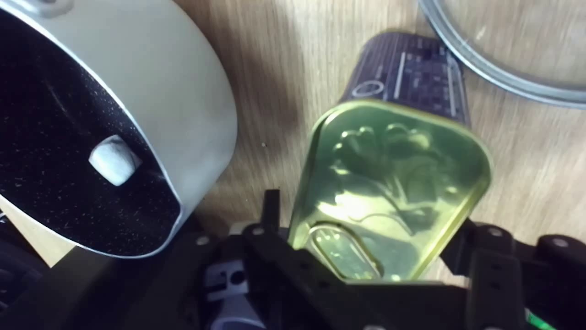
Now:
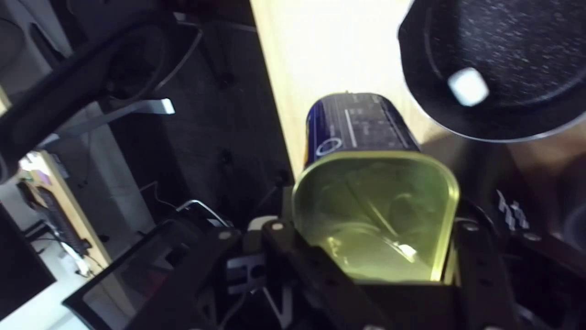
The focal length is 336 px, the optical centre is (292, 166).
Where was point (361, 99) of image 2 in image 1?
moved
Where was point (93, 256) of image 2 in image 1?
out of view
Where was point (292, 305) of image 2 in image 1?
on the gripper
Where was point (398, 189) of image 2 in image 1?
moved
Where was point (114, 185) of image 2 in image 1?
out of view
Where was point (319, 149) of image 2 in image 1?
moved
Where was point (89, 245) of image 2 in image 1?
out of view
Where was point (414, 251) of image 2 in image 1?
moved
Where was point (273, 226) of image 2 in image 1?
on the gripper
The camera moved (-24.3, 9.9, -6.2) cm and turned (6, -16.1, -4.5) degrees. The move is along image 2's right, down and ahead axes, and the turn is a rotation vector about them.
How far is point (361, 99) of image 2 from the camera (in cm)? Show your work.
Same point in image 1: it moved, so can't triangulate
Depth by eye: about 17.3 cm
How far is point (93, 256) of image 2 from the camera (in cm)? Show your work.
Same point in image 1: out of view, so can't triangulate
Depth by eye: about 157.2 cm
